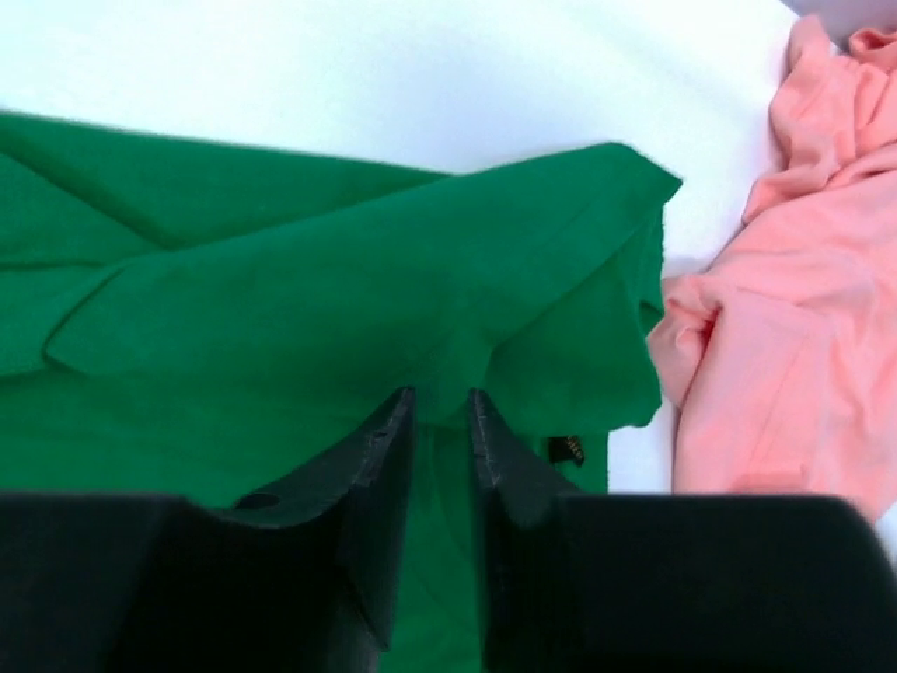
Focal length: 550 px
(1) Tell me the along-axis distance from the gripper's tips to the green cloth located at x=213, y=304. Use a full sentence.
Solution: Looking down the gripper's axis, the fingertips are behind the green cloth located at x=213, y=304 by 0.9 centimeters.
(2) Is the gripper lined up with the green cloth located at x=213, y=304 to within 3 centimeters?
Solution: No
